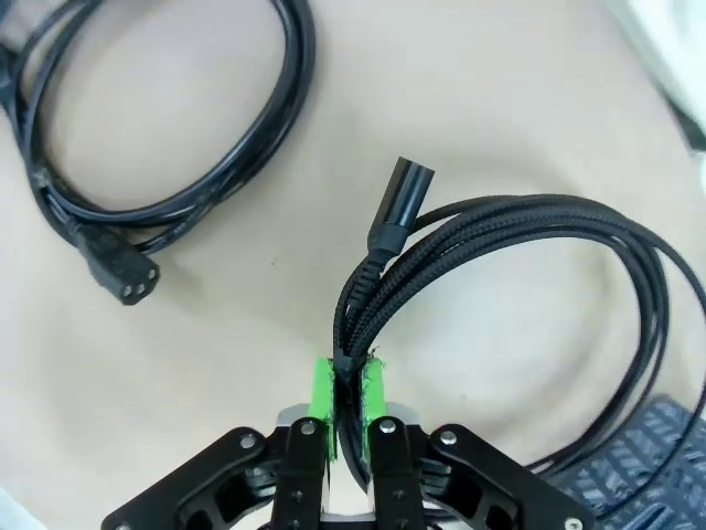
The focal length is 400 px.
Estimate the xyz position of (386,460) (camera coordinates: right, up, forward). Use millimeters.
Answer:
(8, -45, 89)

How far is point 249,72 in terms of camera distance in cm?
16.1

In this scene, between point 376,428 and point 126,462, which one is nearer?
point 376,428

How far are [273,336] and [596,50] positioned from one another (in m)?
0.23

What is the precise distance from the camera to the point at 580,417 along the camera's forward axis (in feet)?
0.73

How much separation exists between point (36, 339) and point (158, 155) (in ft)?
0.48

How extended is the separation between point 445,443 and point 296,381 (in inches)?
4.81

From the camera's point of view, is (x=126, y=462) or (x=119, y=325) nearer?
(x=119, y=325)

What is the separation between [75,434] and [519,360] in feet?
0.96

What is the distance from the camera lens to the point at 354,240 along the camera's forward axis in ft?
0.61

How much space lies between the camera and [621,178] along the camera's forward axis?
179 millimetres

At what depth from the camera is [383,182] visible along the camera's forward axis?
17.8cm

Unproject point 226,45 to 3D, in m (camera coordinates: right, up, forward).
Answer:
(-0.058, 0.105, 0.157)

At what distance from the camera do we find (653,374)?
0.705 ft

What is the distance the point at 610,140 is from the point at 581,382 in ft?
0.47

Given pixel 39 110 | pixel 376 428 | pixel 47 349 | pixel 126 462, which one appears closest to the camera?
pixel 376 428

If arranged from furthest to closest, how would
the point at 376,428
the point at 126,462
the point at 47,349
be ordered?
1. the point at 126,462
2. the point at 47,349
3. the point at 376,428

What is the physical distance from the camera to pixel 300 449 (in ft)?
0.31

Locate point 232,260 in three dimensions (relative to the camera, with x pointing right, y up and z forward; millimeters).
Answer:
(-57, 7, 185)

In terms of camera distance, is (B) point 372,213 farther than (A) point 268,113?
Yes

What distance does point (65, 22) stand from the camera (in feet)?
0.47

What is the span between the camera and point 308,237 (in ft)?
0.60

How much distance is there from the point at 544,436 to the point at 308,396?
15.5 centimetres
